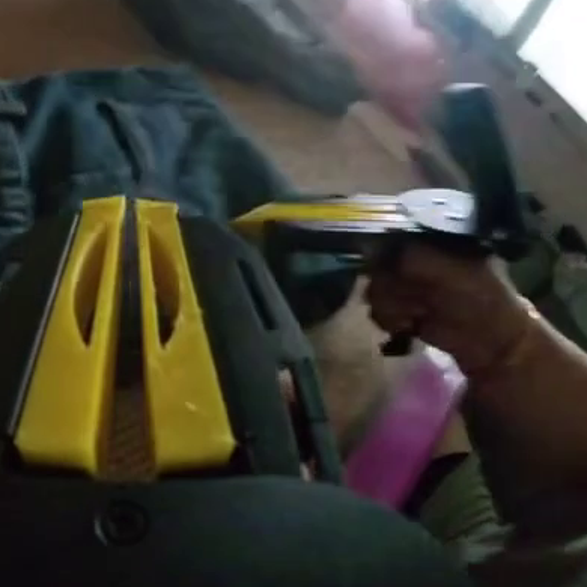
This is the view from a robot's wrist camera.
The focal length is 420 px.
Prompt: Give me the range from the camera to point <340, 420>.
Response: 39.7 cm.

Prompt: Give me the range from the camera to point <0, 449>.
Response: 5.6 cm.

Prompt: Give me the range from the camera to point <294, 514>.
Response: 5.9 cm.

Prompt: Give me the range from the camera to point <72, 351>.
Response: 7.2 cm.

Prompt: Give me the range from the camera to point <431, 327>.
Response: 30.3 cm.

Prompt: Give me the range from the camera to point <208, 444>.
Response: 6.9 cm.

Prompt: Please tell me the depth of point <474, 237> as seen from the camera.
Response: 25.8 cm.

